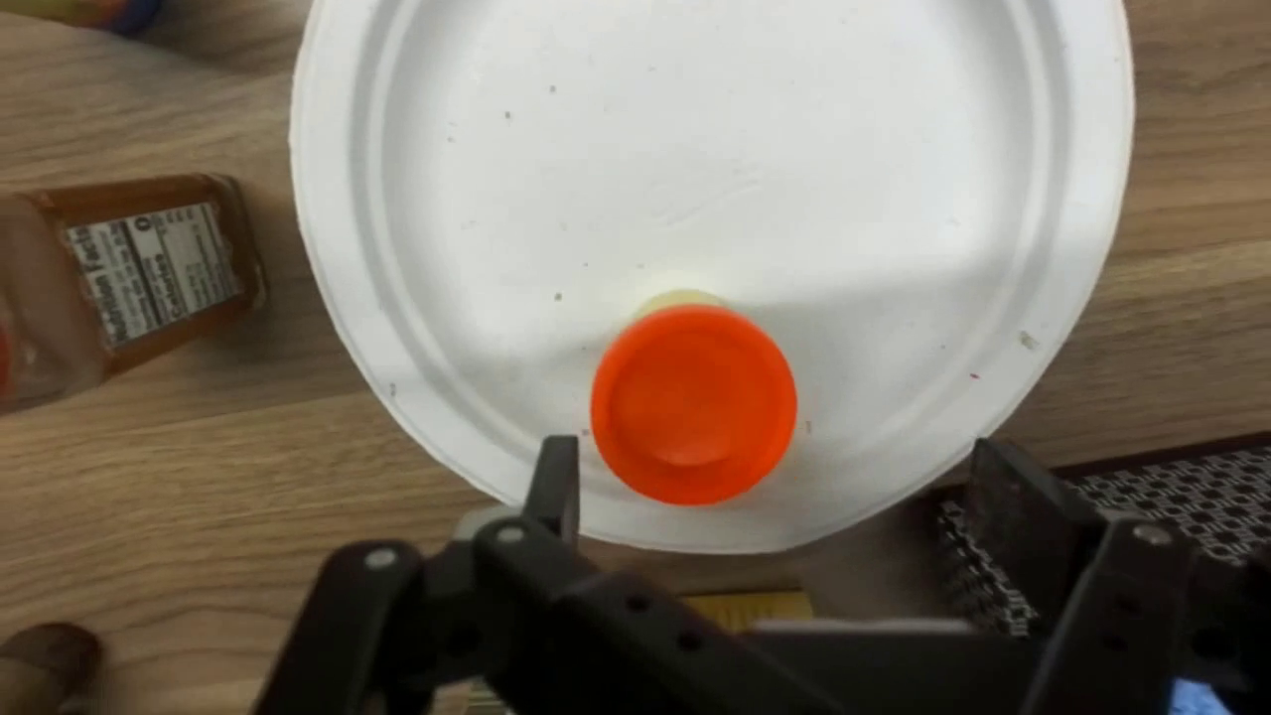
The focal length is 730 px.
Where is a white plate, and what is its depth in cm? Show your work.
Location: (831, 160)
Edge pixels: (317, 276), (1096, 276)
Size in pixels = 1096 - 317 = 779 px
True size ≈ 21.3 cm
Depth = focal length · true size / size in pixels = 730 · 21.3 / 779 = 20.0 cm
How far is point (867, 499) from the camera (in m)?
0.23
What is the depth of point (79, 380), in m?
0.15
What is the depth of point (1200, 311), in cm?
22.1
